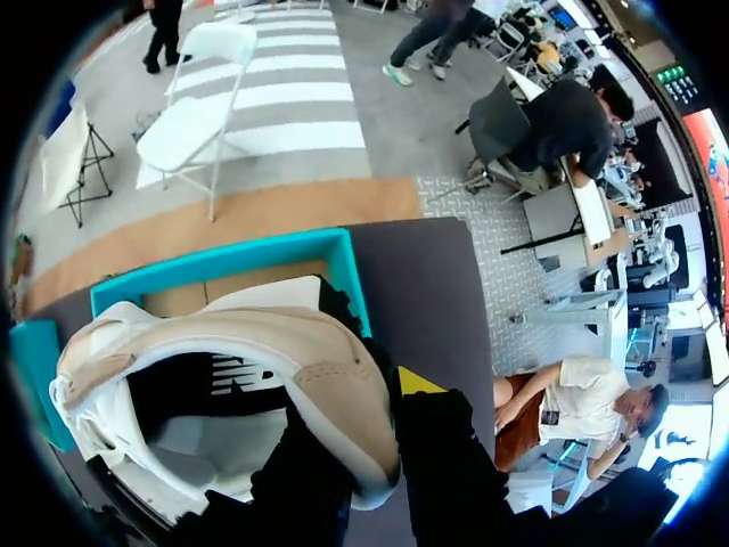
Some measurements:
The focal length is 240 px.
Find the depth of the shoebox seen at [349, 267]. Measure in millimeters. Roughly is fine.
257
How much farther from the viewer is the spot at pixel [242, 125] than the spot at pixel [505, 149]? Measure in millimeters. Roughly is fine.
192
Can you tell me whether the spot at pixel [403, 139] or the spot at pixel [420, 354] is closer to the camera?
spot at pixel [420, 354]
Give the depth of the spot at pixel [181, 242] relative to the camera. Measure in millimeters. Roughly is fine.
880
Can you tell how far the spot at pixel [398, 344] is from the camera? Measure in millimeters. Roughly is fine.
423
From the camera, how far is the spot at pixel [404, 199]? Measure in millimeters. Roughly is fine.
1332
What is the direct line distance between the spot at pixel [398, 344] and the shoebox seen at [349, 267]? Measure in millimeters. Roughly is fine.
221
